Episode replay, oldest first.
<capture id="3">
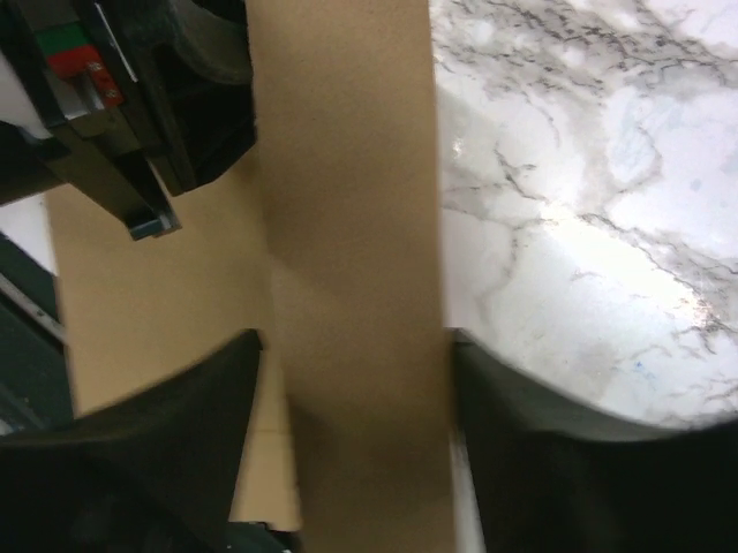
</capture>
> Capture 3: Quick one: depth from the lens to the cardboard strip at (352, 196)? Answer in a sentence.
It's roughly 4.8 inches from the lens.
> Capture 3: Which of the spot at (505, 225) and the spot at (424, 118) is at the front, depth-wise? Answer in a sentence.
That would be the spot at (424, 118).
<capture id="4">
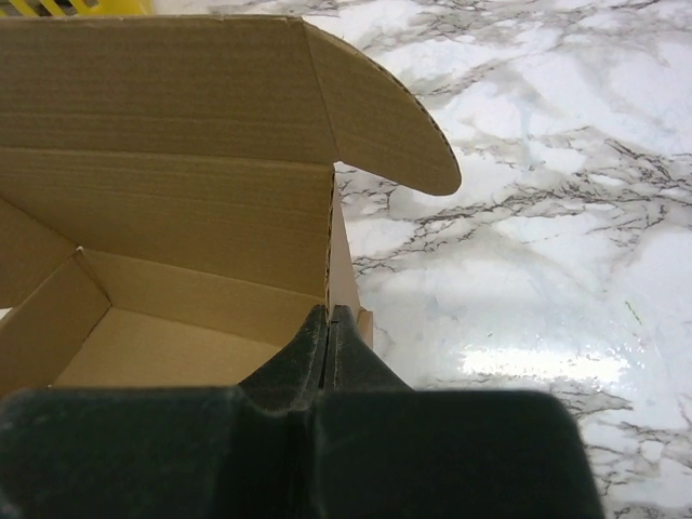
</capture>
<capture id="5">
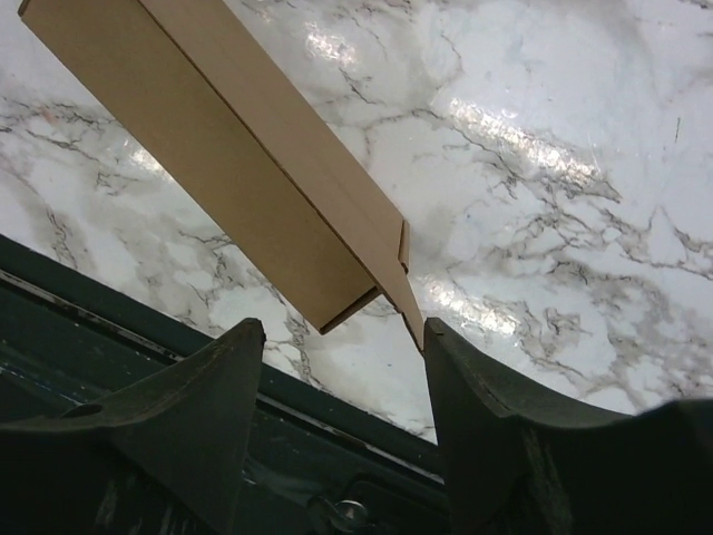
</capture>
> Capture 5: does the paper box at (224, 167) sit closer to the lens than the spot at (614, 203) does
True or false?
True
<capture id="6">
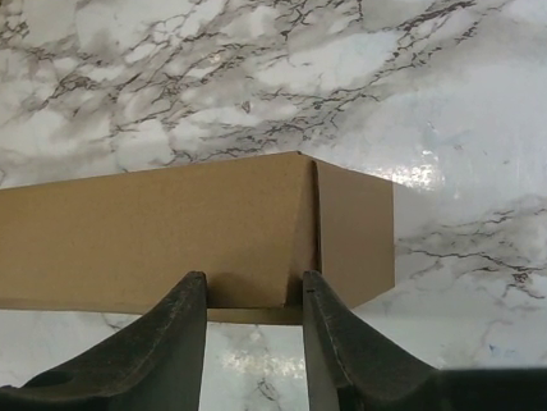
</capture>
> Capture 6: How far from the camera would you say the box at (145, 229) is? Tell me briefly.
Maybe 6.7 inches.
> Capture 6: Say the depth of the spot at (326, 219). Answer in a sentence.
That's 6.3 inches.
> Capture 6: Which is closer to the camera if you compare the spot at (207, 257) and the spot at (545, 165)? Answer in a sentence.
The spot at (207, 257) is closest.
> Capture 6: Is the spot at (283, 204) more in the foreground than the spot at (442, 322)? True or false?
True
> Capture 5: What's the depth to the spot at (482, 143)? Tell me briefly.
Approximately 10.2 inches.
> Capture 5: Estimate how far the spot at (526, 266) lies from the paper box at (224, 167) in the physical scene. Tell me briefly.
Best guess: 7.6 inches.
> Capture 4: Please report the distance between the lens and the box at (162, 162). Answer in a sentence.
Its depth is about 5.7 inches.
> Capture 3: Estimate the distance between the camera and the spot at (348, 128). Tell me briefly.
Somewhere near 4.8 inches.
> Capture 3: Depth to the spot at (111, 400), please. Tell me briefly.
About 9.8 inches from the camera.
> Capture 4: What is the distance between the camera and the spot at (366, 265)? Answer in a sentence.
The spot at (366, 265) sits about 10.2 inches away.
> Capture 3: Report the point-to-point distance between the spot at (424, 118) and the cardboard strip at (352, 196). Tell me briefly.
~1.1 inches
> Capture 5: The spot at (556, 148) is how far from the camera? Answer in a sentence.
That's 10.1 inches.
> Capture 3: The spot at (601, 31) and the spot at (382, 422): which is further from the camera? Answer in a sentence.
The spot at (601, 31) lies farther out.
